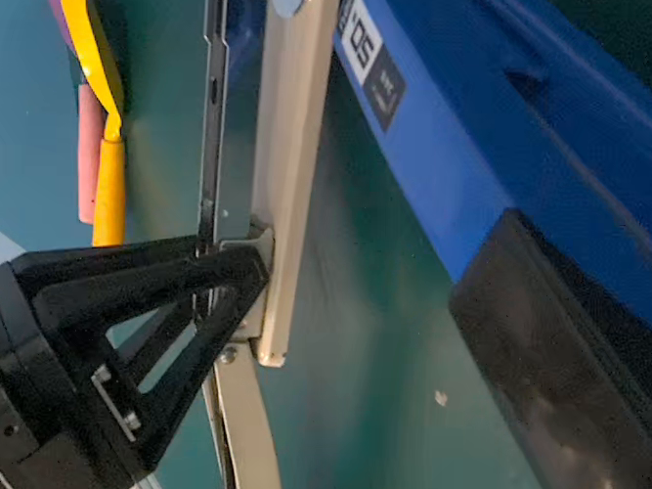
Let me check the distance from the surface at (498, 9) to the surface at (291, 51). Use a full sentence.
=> A string stretched from the surface at (498, 9) to the surface at (291, 51) would measure 0.083 metres.
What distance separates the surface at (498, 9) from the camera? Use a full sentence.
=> Judging by eye, the surface at (498, 9) is 0.163 metres from the camera.
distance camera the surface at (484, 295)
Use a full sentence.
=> The estimated depth of the surface at (484, 295) from the camera is 0.118 metres.
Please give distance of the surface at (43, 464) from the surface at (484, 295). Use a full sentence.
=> The surface at (43, 464) and the surface at (484, 295) sit about 0.123 metres from each other.
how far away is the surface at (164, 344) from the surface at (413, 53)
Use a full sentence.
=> The distance separating the surface at (413, 53) and the surface at (164, 344) is roughly 0.135 metres.
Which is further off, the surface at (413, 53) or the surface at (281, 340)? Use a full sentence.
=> Out of the surface at (413, 53) and the surface at (281, 340), the one further from the camera is the surface at (281, 340).
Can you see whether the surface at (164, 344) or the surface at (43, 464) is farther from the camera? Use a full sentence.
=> Seen from the camera, of the surface at (164, 344) and the surface at (43, 464) the further one is the surface at (164, 344).
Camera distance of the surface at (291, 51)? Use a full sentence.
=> The camera sees the surface at (291, 51) at a depth of 0.227 metres.
